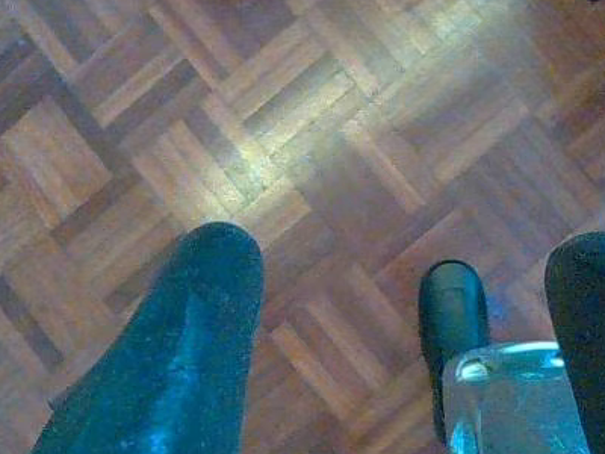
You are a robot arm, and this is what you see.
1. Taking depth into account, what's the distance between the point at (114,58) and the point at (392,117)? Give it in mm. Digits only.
327
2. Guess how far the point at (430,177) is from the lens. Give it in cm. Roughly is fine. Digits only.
66
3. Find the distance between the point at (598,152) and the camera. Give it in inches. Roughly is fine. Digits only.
25
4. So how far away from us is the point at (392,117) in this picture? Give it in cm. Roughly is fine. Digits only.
67
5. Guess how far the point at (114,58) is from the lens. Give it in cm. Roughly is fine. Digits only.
72
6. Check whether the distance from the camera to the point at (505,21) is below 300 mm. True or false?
false
